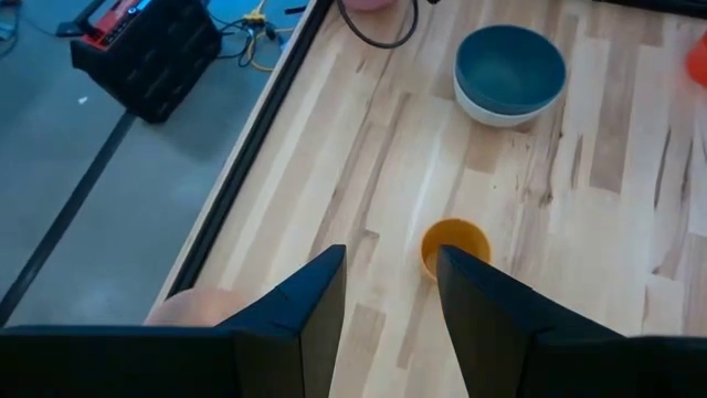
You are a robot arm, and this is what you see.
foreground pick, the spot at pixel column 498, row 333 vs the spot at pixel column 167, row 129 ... spot at pixel column 498, row 333
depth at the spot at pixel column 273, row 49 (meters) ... 1.66
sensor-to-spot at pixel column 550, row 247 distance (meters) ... 0.49
